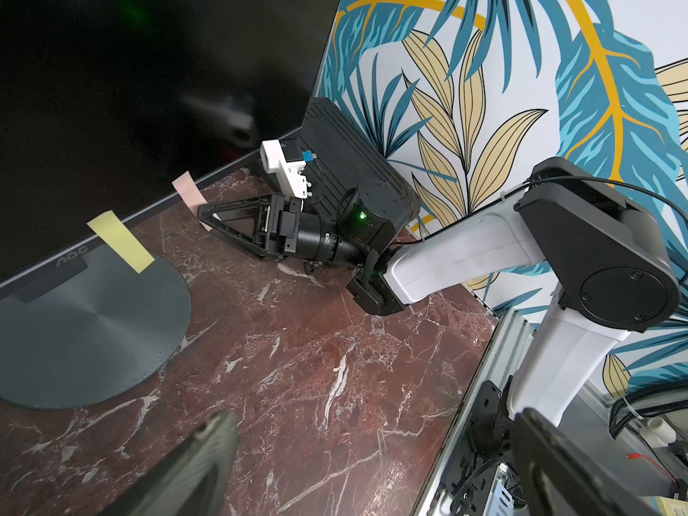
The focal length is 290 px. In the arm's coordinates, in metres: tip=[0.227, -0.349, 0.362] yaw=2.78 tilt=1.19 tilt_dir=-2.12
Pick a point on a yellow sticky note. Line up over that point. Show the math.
Yellow sticky note: pixel (120, 241)
Where the gripper would land: (250, 481)
Error right in the image ≈ -0.173 m
Error up in the image ≈ 0.157 m
Image right, in the arm's axes = (cos(yaw), sin(yaw)) = (cos(2.78), sin(2.78)) = (-0.935, 0.354)
Image up, in the arm's axes = (-sin(yaw), cos(yaw)) = (-0.354, -0.935)
Move = error right × image right + error up × image up = -0.173 × (-0.935, 0.354) + 0.157 × (-0.354, -0.935) = (0.106, -0.208) m
New position = tip + move = (0.227, -0.349) + (0.106, -0.208) = (0.333, -0.557) m
Length of the move = √(0.106² + (-0.208)²) = 0.233 m
Lined up before moving (within 0.02 m)? 0.233 ≥ 0.02, so no
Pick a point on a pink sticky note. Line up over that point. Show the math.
Pink sticky note: pixel (188, 190)
Where the gripper would land: (250, 481)
Error right in the image ≈ -0.140 m
Error up in the image ≈ 0.227 m
Image right, in the arm's axes = (cos(yaw), sin(yaw)) = (cos(2.78), sin(2.78)) = (-0.935, 0.354)
Image up, in the arm's axes = (-sin(yaw), cos(yaw)) = (-0.354, -0.935)
Move = error right × image right + error up × image up = -0.140 × (-0.935, 0.354) + 0.227 × (-0.354, -0.935) = (0.051, -0.262) m
New position = tip + move = (0.227, -0.349) + (0.051, -0.262) = (0.278, -0.611) m
Length of the move = √(0.051² + (-0.262)²) = 0.267 m
Lined up before moving (within 0.02 m)? 0.267 ≥ 0.02, so no
